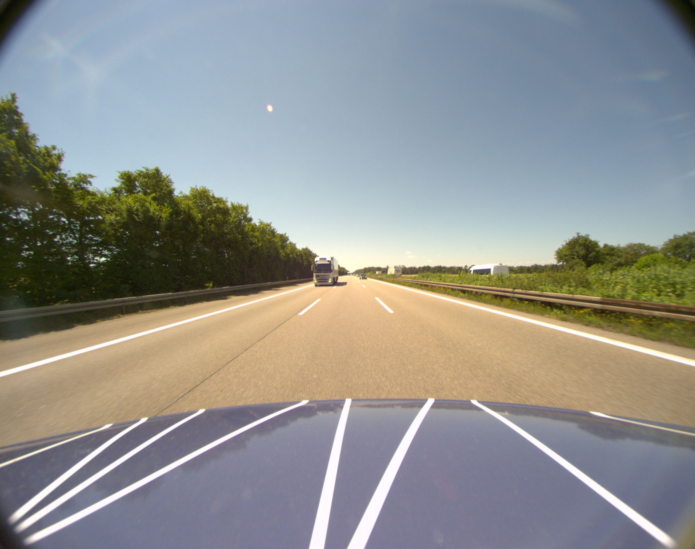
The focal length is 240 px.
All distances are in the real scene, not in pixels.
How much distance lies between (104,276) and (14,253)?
11.9ft

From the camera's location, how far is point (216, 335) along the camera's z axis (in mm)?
6967

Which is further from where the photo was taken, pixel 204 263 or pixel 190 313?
pixel 204 263

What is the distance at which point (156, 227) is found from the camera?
49.7 ft

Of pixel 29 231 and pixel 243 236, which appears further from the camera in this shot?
pixel 243 236

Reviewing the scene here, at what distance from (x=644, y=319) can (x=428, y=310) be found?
6048 mm

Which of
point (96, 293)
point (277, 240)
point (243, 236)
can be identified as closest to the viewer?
point (96, 293)

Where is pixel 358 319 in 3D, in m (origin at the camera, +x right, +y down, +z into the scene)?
(0.34, 1.51, 8.79)

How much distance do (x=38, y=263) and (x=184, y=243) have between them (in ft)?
29.3

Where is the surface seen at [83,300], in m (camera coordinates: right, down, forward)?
(-12.41, 1.10, 11.41)

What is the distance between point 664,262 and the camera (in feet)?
90.4

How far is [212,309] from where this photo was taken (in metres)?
12.6

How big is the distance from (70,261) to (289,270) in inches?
1457

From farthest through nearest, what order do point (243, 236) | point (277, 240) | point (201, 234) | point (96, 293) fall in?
point (277, 240), point (243, 236), point (201, 234), point (96, 293)

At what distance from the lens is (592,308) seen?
21.9ft

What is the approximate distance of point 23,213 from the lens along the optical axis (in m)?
10.3

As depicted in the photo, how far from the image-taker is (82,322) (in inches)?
412

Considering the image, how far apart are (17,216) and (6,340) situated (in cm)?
474

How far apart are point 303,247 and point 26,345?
2524 inches

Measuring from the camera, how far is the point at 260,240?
32114mm

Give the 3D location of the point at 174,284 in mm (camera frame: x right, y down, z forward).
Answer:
(-12435, 519, 17388)

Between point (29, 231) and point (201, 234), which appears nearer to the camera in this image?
point (29, 231)

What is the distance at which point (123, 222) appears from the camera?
1349cm
